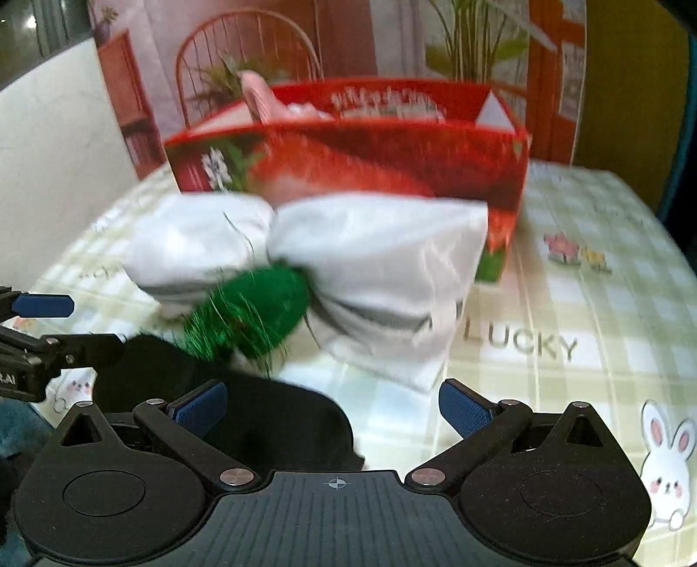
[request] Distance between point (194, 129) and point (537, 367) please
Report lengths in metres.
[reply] 0.383
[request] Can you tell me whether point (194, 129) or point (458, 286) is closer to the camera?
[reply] point (458, 286)
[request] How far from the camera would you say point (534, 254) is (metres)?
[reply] 0.273
